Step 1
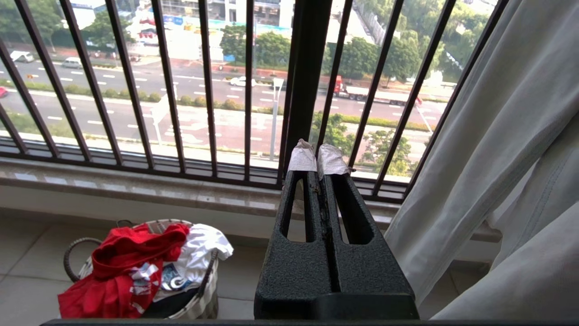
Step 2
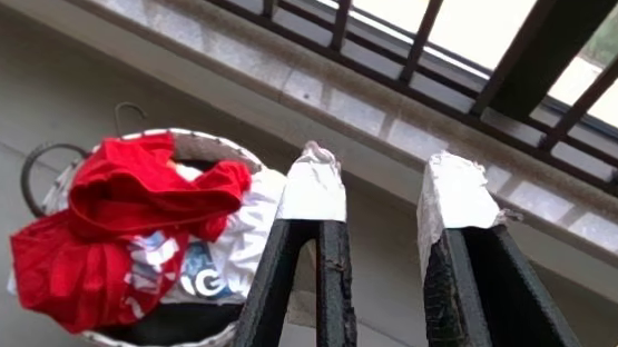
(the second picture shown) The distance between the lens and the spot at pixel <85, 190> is 1036 mm.
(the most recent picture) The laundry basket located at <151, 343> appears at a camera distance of 1052 mm.
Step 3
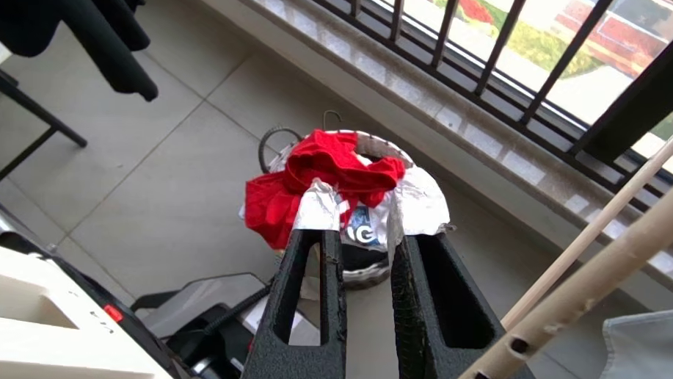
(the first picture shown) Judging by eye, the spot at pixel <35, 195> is 1199 mm from the camera.
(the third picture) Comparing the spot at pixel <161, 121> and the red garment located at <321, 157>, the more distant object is the spot at pixel <161, 121>.
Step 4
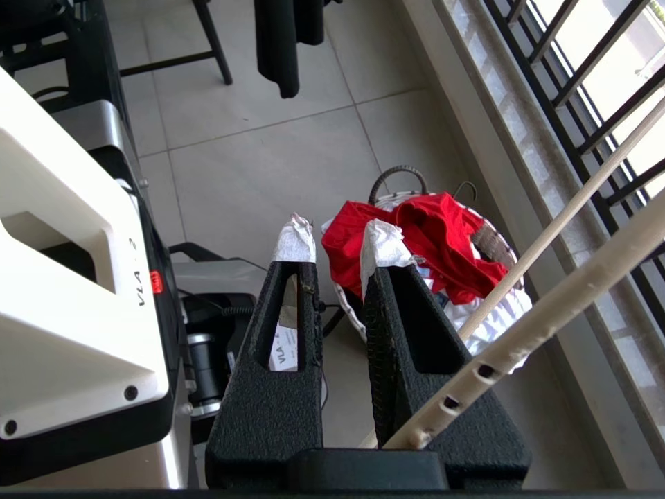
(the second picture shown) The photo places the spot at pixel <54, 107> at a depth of 1524 mm.
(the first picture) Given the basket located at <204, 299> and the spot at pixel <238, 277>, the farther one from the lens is the spot at pixel <238, 277>.
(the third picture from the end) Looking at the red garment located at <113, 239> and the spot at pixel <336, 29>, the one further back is the spot at pixel <336, 29>.
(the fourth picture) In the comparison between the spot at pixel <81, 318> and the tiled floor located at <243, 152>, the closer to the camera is the spot at pixel <81, 318>.
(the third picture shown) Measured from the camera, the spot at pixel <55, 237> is 1443 mm away.
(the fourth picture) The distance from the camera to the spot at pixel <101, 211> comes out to 346 mm.
